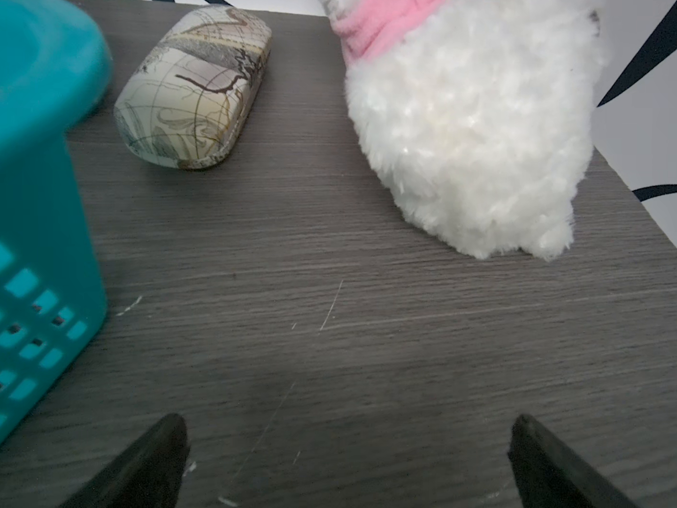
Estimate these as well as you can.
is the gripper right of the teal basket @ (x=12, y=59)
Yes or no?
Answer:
yes
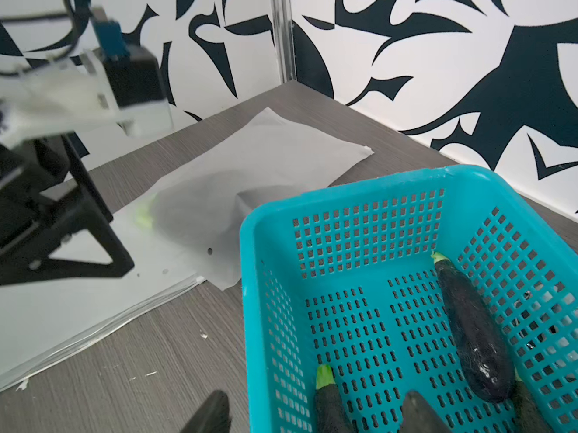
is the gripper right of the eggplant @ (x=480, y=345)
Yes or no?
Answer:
no
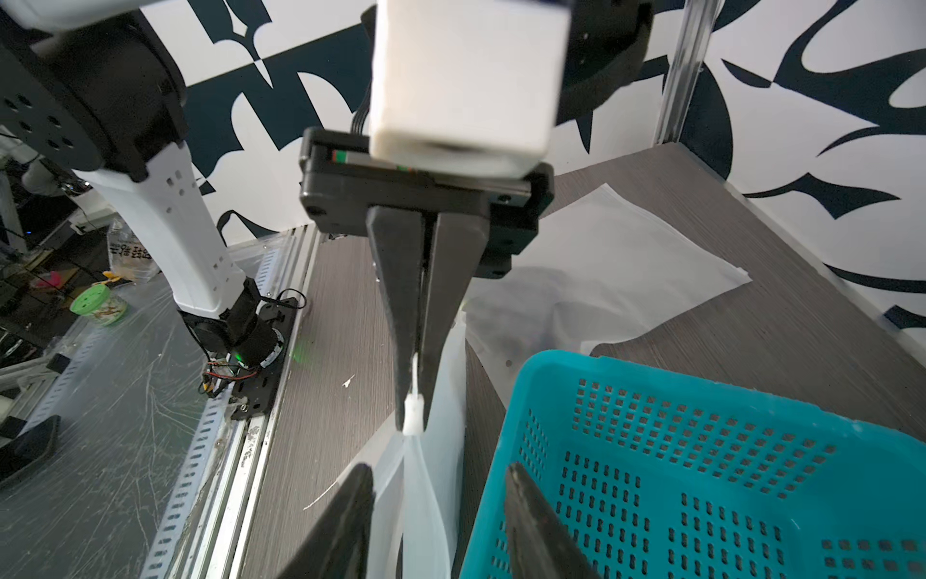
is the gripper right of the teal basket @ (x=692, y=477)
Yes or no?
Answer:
no
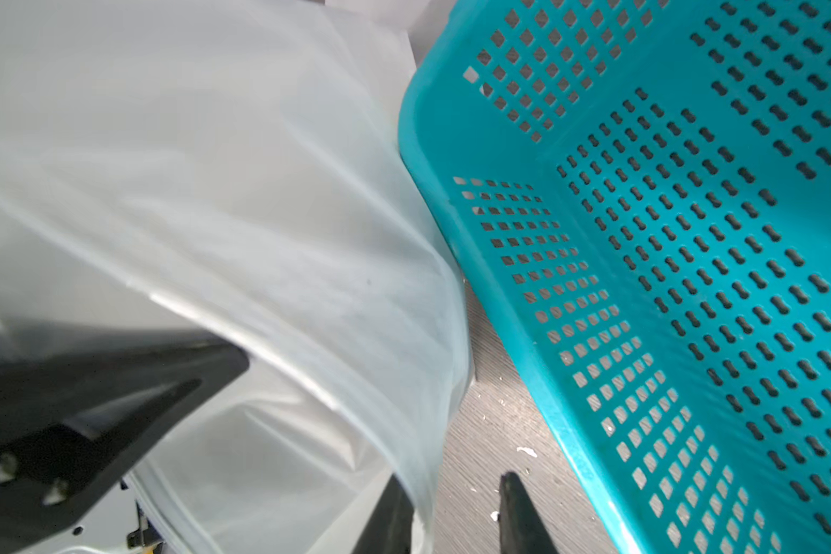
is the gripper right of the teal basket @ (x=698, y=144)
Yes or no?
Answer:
no
